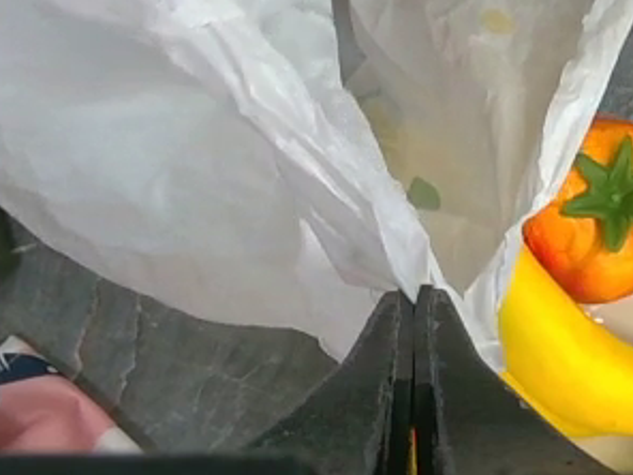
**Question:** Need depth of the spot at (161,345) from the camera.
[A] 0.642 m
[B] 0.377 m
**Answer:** [B]

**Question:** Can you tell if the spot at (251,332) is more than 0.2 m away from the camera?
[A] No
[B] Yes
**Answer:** [B]

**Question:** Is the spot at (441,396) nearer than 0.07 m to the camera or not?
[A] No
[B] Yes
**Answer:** [A]

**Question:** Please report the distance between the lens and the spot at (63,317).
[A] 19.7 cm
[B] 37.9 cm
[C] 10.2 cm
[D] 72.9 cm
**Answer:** [B]

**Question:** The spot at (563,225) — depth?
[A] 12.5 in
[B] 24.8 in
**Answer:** [A]

